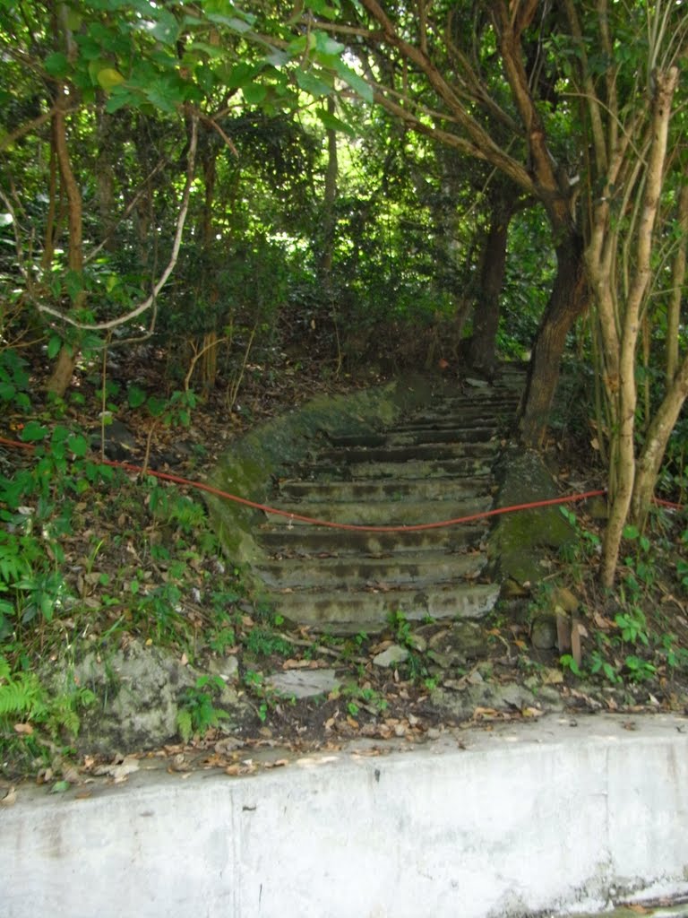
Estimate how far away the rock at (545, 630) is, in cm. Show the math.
Opposite edges: (543, 614), (543, 651)
Real size ≈ 23.4 cm
Apparent size = 651 − 614 = 37 px
Focal length ≈ 810 px
Distance = focal length × real size ÷ apparent size = 810 × 23.4 ÷ 37 = 512.3 cm
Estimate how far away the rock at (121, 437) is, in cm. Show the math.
Opposite edges: (117, 419), (117, 459)
Real size ≈ 31.4 cm
Apparent size = 459 − 419 = 40 px
Distance = focal length × real size ÷ apparent size = 810 × 31.4 ÷ 40 = 635.9 cm
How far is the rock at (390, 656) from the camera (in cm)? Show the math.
Opposite edges: (373, 664), (407, 650)
Real size ≈ 23.5 cm
Apparent size = √((407 − 373)² + (664 − 650)²) = 37 px
Distance = focal length × real size ÷ apparent size = 810 × 23.5 ÷ 37 = 514.5 cm
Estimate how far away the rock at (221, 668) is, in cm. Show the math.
Opposite edges: (208, 668), (238, 668)
Real size ≈ 18.0 cm
Apparent size = 238 − 208 = 30 px
Distance = focal length × real size ÷ apparent size = 810 × 18.0 ÷ 30 = 486.0 cm
